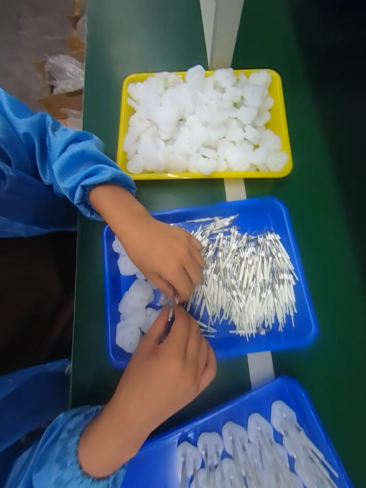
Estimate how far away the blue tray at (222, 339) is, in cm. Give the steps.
Opposite edges: (104, 297), (304, 273)
True span ≈ 34.4 cm
Span in pixels = √((304 - 104)² + (297 - 273)²) = 201 px
Focal length ≈ 170 px
Distance = focal length · true span / span in pixels = 170 · 34.4 / 201 = 29.1 cm
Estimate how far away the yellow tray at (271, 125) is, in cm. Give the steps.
Opposite edges: (118, 127), (287, 125)
True span ≈ 33.8 cm
Span in pixels = √((287 - 118)² + (127 - 125)²) = 169 px
Distance = focal length · true span / span in pixels = 170 · 33.8 / 169 = 34.0 cm
